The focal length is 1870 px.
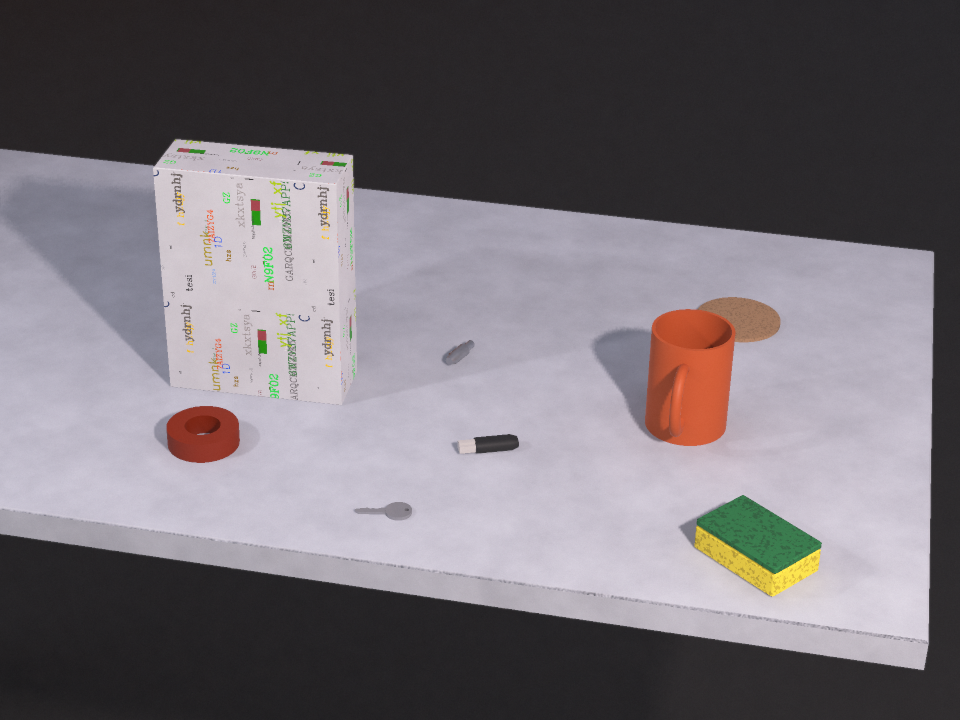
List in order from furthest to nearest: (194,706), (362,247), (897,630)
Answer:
(194,706)
(362,247)
(897,630)

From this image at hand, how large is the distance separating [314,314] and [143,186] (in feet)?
1.706

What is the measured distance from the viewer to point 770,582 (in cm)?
150.0

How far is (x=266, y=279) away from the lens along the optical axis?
1.687 meters

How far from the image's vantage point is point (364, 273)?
6.448 ft

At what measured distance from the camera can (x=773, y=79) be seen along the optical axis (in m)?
4.529

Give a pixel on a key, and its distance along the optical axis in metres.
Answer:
[390,511], 1.595 metres

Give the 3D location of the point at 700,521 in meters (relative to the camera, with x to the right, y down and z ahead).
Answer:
(0.182, 0.133, 1.545)

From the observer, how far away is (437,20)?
4.832 meters

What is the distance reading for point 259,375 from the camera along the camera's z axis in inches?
68.58

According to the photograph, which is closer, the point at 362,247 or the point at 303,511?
the point at 303,511

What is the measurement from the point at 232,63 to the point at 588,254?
8.914ft

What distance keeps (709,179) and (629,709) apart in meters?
1.724

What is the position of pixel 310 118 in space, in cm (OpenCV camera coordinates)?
(-38.7, -55.2, 428.4)

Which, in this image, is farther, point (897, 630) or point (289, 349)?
point (289, 349)

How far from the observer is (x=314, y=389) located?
1.739 m

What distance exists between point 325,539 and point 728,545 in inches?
13.13

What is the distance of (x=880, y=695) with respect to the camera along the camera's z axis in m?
2.615
